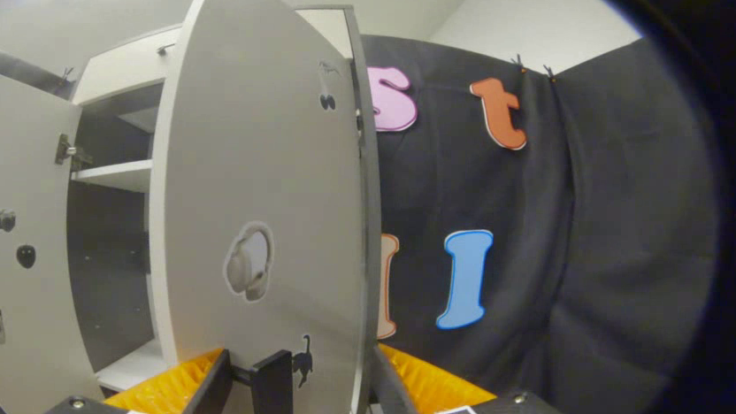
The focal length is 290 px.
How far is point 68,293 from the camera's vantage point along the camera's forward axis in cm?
24.0

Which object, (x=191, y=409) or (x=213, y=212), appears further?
(x=213, y=212)

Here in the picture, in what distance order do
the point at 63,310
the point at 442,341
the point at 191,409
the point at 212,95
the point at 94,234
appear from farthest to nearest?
1. the point at 442,341
2. the point at 94,234
3. the point at 63,310
4. the point at 212,95
5. the point at 191,409

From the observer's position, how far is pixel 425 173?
26.92 inches

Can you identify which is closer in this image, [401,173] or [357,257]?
[357,257]

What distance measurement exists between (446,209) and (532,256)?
12.77 inches

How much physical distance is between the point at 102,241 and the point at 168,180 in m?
0.48

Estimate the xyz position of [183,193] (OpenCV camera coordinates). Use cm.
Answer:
(-8.5, -0.9, 11.3)

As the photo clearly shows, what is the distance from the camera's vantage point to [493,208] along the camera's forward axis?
2.320ft

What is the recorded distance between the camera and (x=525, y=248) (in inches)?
28.12

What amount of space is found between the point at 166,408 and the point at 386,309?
618 mm

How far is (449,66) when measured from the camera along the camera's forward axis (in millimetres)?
762

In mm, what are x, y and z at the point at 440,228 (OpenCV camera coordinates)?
(177, 56, 676)

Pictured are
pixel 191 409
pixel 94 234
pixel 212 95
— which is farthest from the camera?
pixel 94 234

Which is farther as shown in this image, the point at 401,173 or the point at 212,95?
the point at 401,173

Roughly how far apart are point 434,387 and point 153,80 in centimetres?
49.2

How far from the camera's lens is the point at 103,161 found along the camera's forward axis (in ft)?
1.15

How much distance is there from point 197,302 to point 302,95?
197mm

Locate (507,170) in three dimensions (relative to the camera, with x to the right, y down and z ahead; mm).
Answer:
(395, -121, 729)

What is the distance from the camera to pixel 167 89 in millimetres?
109

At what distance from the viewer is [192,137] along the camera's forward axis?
119mm

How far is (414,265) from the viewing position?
0.66m

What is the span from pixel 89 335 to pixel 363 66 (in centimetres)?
68.2
